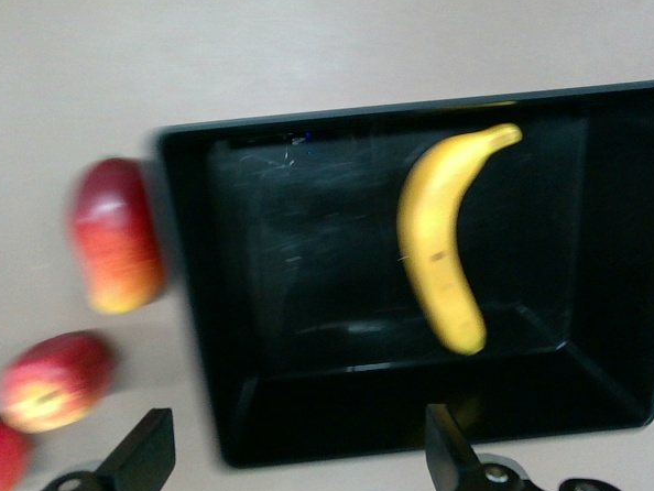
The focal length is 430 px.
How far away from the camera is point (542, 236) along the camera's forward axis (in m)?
0.364

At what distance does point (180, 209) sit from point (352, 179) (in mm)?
141

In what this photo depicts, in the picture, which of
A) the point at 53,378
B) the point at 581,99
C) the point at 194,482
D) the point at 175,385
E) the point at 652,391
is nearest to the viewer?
the point at 581,99

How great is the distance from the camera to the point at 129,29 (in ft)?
1.024

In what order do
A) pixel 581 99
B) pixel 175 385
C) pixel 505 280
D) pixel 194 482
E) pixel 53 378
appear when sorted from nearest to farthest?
pixel 581 99, pixel 53 378, pixel 505 280, pixel 175 385, pixel 194 482

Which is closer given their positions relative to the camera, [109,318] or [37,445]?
[109,318]

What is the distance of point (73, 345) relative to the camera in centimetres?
34.8

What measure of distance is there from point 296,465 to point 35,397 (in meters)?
0.208

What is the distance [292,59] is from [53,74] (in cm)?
17.8

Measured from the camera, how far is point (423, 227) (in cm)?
32.2

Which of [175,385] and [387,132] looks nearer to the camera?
[387,132]

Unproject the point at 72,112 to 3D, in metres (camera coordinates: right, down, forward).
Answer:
(-0.195, -0.102, 0.327)

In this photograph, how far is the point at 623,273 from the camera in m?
0.319

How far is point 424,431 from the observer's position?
31.7 centimetres

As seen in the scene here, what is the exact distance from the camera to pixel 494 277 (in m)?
0.374

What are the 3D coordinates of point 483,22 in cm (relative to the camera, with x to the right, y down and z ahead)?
(11.6, -16.5, 31.6)

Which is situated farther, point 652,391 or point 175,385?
point 175,385

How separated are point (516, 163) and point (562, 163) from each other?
3.7 centimetres

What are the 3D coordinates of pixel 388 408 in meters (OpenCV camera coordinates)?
(0.050, 0.134, 0.345)

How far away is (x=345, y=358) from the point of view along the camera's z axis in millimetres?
395

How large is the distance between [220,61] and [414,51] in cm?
14.5

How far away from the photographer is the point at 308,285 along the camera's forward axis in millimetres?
372

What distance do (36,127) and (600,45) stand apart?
0.435 meters
